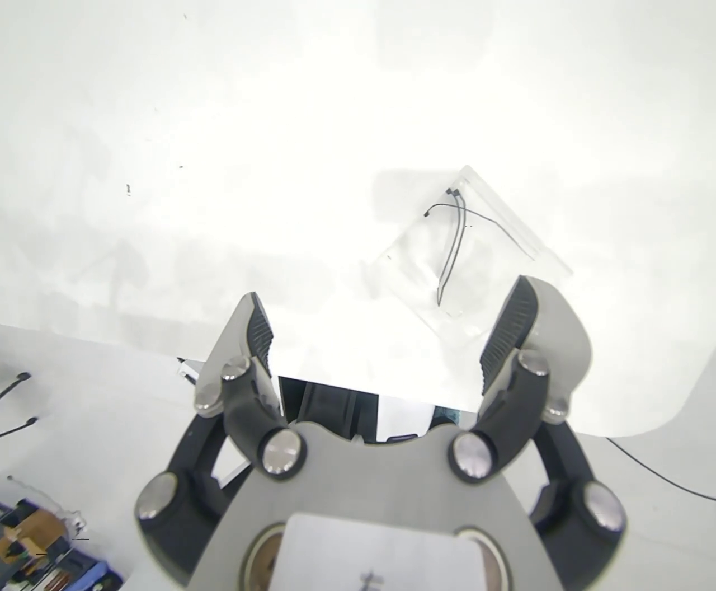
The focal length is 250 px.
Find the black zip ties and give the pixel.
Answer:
(455,240)

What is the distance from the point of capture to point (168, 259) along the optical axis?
0.274 m

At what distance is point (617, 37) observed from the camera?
14.0 cm

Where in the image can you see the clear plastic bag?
(409, 263)

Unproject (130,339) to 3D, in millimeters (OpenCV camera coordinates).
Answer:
(-335, 85, 336)

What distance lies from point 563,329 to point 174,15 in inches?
12.76

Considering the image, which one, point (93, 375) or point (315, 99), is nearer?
point (315, 99)

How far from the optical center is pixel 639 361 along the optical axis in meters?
0.196

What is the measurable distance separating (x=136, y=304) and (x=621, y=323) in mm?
499

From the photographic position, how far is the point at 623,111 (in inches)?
5.91

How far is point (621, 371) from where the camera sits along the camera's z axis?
0.661 ft

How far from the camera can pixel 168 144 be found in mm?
227

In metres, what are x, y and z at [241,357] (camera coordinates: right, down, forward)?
(-0.046, 0.027, 0.083)

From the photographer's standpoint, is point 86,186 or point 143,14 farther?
point 86,186

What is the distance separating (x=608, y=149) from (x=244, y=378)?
23.2 centimetres

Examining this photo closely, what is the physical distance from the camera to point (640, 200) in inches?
6.39

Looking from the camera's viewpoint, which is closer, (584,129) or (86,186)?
(584,129)

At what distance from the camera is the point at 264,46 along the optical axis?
182mm

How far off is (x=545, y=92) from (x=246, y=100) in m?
0.215
